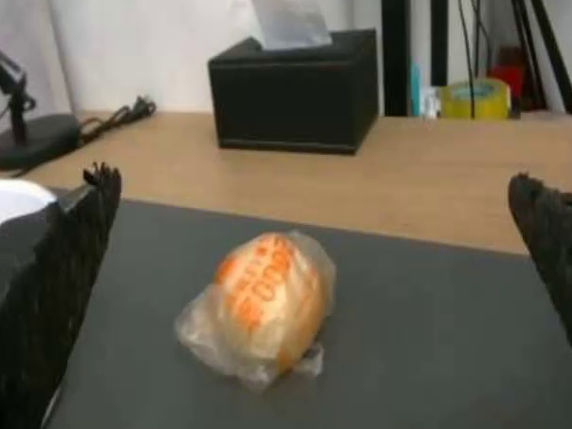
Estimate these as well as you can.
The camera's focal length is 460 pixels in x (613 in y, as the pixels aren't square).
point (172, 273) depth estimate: 16.7 inches
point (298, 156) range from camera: 23.3 inches
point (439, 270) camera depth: 14.6 inches
